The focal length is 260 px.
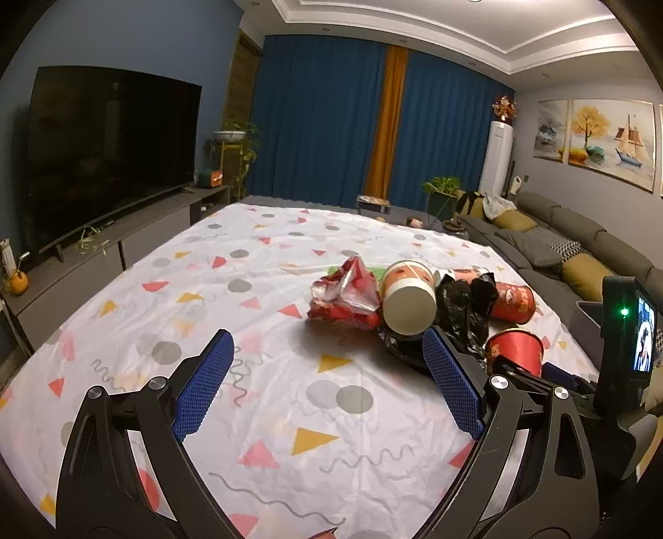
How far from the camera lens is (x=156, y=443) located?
1.62 inches

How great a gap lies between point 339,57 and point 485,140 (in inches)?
89.75

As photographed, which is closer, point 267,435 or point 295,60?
point 267,435

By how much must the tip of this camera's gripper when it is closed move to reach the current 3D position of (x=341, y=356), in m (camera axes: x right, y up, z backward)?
(0.012, -0.055, -0.106)

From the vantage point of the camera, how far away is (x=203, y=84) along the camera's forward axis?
5.368 ft

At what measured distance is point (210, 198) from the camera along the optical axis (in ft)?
6.255

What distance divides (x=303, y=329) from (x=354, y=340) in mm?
55

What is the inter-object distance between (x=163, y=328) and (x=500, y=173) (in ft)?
11.826

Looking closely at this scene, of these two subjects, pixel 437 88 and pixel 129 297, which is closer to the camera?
pixel 129 297

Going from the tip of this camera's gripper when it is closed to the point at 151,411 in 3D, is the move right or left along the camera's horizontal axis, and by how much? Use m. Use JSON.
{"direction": "left", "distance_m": 0.052}

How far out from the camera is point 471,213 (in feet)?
8.077

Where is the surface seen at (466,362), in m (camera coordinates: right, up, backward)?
(0.052, -0.037, -0.081)

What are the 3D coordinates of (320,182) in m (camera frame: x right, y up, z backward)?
(-0.111, 1.082, -3.213)

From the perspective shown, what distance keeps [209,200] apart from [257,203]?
44.49 inches

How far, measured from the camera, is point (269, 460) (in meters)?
0.132

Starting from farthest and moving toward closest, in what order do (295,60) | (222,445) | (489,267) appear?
(295,60) > (489,267) > (222,445)

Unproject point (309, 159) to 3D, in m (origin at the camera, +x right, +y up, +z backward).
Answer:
(-0.256, 1.362, -3.097)

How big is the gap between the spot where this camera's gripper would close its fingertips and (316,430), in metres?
0.096

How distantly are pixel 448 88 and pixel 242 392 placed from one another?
12.318ft

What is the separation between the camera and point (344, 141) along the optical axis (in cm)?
296.5

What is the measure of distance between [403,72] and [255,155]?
221.7 cm

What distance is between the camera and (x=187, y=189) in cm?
175.4

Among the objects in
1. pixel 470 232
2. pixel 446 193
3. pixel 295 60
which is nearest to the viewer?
pixel 446 193

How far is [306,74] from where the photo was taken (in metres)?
2.599

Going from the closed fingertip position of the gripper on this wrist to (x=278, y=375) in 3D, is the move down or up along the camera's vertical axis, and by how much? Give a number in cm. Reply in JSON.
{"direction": "down", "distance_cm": 6.3}

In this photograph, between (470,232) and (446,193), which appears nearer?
(446,193)

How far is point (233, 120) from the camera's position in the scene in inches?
80.96
